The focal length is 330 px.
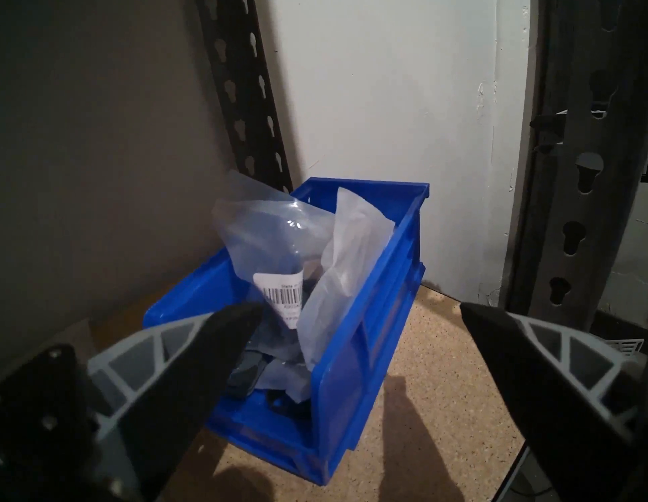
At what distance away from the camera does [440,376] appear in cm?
18.9

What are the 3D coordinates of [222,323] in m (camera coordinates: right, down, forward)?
(-0.030, 0.022, 0.100)

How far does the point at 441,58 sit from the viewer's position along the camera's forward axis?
52.9cm

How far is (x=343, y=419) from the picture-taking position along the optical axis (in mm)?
152

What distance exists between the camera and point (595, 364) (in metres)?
0.065

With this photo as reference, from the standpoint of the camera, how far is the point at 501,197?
2.778 ft

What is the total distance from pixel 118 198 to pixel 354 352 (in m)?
0.253

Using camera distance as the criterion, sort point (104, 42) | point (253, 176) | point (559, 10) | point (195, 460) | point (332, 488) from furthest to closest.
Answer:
point (559, 10), point (253, 176), point (104, 42), point (195, 460), point (332, 488)

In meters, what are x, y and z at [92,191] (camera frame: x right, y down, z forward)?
(-0.197, -0.047, 0.266)

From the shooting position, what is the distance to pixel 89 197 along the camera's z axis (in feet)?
0.871

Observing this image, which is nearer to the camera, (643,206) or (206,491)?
(206,491)

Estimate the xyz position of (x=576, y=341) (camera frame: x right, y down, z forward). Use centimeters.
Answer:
(6.2, 2.3, 7.1)

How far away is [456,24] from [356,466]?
681 mm

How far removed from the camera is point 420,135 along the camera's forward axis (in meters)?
0.559

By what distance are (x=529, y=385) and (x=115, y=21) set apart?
34.4 cm

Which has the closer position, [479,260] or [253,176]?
[253,176]

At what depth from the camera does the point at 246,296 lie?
21.8 centimetres

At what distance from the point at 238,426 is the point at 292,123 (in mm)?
321

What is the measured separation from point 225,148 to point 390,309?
0.243 meters

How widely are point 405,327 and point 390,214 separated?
0.086 m

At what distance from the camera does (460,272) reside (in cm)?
89.6

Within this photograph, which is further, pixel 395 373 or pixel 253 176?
pixel 253 176

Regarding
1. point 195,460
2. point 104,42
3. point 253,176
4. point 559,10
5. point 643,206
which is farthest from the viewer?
point 643,206
